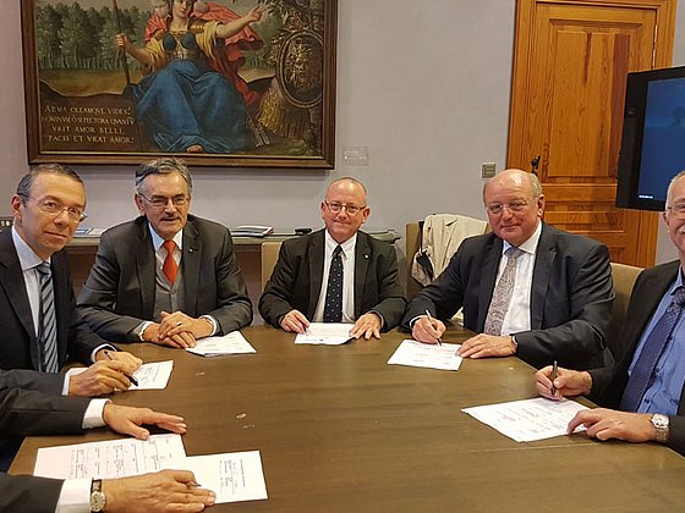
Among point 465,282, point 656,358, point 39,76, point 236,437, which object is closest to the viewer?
point 236,437

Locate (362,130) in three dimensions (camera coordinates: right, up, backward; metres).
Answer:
(0.14, 0.88, -4.46)

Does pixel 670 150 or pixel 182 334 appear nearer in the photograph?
pixel 182 334

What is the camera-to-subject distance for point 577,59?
4707 mm

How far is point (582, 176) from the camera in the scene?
483cm

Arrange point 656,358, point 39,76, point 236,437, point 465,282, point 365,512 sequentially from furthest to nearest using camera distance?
point 39,76 > point 465,282 > point 656,358 > point 236,437 > point 365,512

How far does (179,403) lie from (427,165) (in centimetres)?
337

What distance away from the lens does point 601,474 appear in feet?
4.08

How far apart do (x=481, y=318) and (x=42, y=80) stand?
3.09m

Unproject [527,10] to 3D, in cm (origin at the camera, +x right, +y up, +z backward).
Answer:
(129, 172, -455)

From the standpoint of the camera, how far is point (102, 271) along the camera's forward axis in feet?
8.13

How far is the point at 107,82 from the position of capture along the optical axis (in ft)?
13.2

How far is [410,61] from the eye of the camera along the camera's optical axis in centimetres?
446

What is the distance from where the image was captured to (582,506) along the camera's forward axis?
1.12 meters

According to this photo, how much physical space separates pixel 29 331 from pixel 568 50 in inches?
163

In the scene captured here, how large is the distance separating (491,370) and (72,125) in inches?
127

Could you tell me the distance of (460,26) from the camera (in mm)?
4511

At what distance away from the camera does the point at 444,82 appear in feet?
14.9

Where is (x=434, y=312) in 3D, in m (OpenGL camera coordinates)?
(0.37, -0.22, -2.58)

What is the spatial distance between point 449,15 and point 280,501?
160 inches

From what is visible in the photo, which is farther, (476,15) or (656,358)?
(476,15)

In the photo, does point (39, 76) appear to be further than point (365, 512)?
Yes

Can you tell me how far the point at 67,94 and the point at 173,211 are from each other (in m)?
2.01
